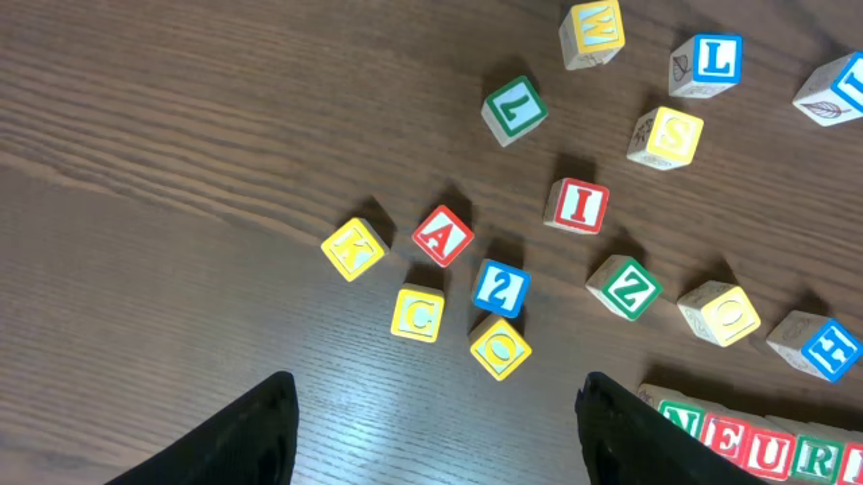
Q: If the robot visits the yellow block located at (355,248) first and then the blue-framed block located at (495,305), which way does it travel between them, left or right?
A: Right
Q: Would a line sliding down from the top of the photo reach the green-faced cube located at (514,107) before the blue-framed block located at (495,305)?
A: Yes
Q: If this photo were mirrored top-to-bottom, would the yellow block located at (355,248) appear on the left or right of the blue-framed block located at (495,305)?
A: Left
